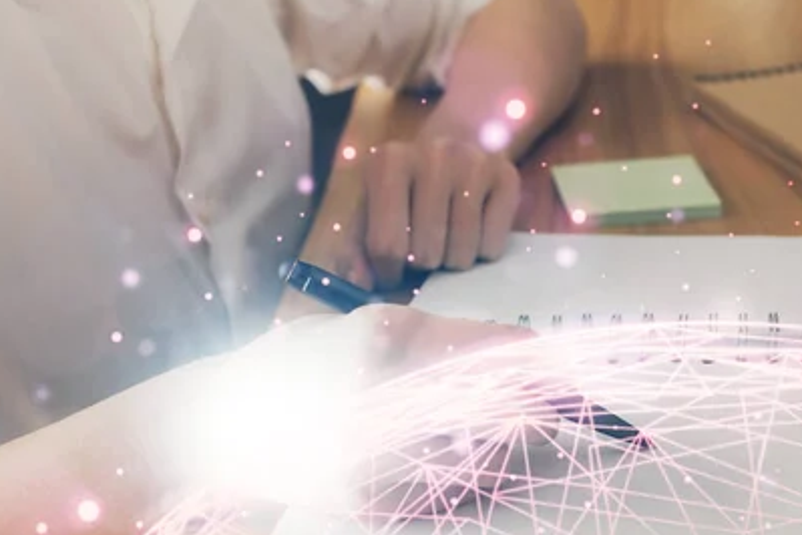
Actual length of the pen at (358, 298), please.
Lengthwise, the pen at (358, 298) comes in at around 0.148m.
